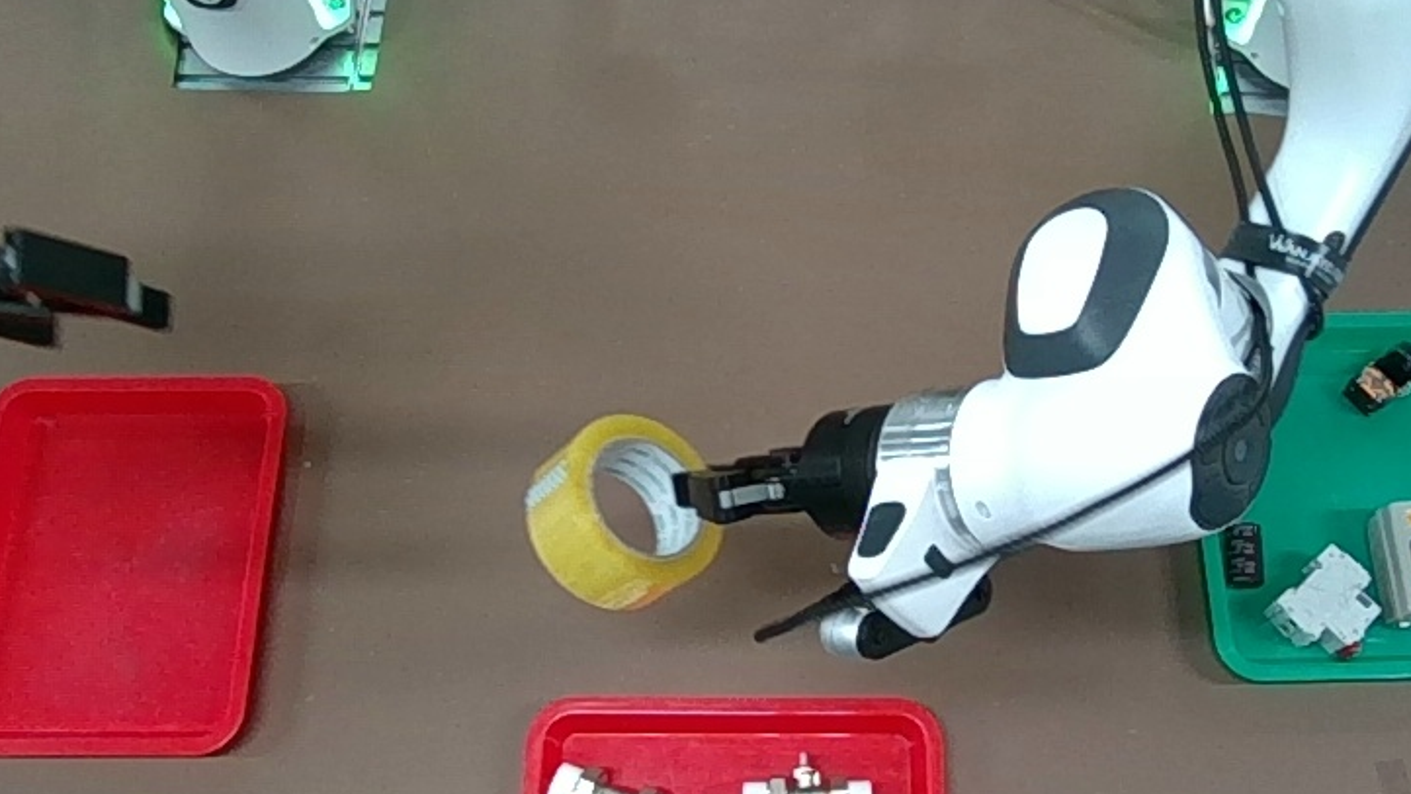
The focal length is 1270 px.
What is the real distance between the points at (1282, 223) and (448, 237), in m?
0.799
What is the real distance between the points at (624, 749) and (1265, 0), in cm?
91.5
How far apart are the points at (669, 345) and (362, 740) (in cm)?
43.9
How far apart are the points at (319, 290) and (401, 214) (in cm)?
10.8
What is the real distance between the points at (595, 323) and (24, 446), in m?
0.520
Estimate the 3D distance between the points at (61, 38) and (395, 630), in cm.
73.4
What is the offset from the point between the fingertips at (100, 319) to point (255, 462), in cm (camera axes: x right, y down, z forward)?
-7.7, 6.1, 40.2
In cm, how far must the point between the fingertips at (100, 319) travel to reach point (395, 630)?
42.5
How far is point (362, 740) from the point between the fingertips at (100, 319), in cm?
45.1
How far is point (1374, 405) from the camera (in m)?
1.144
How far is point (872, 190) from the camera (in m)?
1.227
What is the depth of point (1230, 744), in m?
1.053
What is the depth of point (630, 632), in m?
1.088
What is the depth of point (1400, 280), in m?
1.192
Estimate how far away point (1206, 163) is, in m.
1.237
